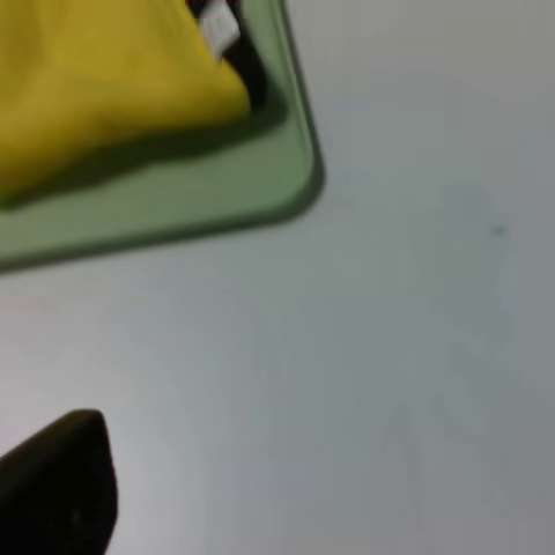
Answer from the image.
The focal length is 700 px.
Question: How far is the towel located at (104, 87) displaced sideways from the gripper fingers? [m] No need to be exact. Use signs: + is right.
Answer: -0.15

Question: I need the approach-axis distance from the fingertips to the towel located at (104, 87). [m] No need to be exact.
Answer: 0.30

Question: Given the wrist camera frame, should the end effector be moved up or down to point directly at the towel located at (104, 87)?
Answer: up

